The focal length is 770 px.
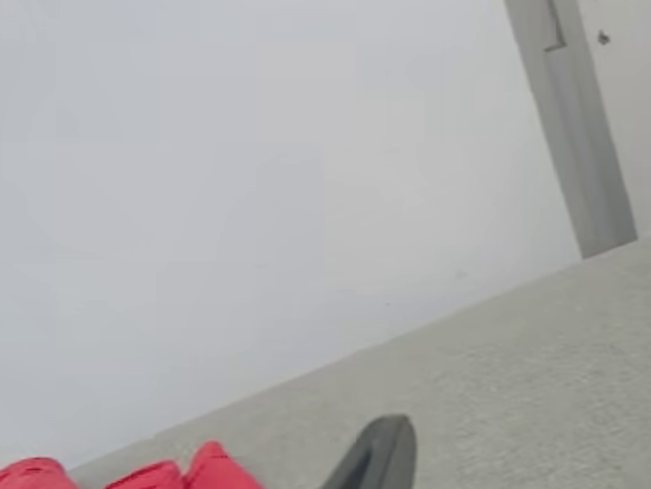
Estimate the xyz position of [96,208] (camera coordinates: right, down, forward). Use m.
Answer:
(-0.153, -0.024, 0.603)

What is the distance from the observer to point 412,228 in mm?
618

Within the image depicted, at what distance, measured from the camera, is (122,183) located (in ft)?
1.962

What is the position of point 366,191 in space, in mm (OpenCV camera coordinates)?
(32, -41, 607)

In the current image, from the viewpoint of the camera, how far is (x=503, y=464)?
0.314 m

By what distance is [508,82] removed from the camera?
579 millimetres

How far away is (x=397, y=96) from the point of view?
58.3 cm

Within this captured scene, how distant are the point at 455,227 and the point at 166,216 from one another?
0.212m

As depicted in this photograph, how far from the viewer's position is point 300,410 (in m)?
0.434

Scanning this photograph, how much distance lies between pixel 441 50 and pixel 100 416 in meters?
0.384

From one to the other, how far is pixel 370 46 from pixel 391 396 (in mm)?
276

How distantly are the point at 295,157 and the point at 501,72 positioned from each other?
0.542 ft

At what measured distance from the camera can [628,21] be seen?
0.623 meters

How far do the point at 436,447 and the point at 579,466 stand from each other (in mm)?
75

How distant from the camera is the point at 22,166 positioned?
587mm

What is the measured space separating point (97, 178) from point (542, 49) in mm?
351

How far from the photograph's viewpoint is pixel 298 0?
563 mm

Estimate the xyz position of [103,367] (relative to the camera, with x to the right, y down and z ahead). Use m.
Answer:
(-0.162, 0.095, 0.645)
